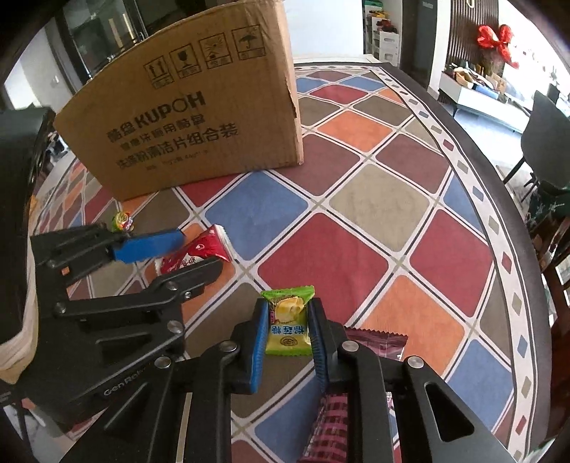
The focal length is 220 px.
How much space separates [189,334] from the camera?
0.434 feet

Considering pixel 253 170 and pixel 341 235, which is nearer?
pixel 341 235

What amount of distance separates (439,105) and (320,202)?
29.2 cm

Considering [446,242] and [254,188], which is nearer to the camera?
[446,242]

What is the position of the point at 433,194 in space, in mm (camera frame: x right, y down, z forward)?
(127, -45, 159)

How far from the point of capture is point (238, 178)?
7.68 inches

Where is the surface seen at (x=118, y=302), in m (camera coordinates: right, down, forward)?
(-0.075, 0.025, 0.074)

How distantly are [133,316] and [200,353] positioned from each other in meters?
0.064

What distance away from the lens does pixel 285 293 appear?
119 millimetres

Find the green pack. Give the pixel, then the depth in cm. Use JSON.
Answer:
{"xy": [288, 322], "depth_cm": 11.0}

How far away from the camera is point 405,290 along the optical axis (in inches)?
5.00

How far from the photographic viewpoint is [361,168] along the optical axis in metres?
0.182

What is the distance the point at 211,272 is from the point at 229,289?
0.056 ft

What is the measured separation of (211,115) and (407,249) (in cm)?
17.1

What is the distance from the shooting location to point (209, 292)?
5.73 inches

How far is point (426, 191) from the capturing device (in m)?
0.161

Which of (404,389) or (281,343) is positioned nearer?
(404,389)

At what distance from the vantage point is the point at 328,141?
0.205 metres
